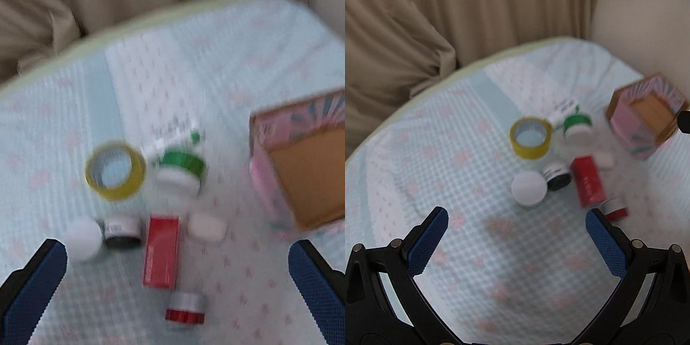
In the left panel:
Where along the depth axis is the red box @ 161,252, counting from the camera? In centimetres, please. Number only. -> 34.0
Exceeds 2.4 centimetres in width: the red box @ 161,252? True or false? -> True
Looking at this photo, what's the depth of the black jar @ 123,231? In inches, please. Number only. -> 14.8
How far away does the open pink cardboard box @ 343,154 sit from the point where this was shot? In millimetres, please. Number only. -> 369
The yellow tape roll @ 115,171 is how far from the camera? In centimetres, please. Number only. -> 44.8
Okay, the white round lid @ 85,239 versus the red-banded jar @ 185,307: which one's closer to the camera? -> red-banded jar
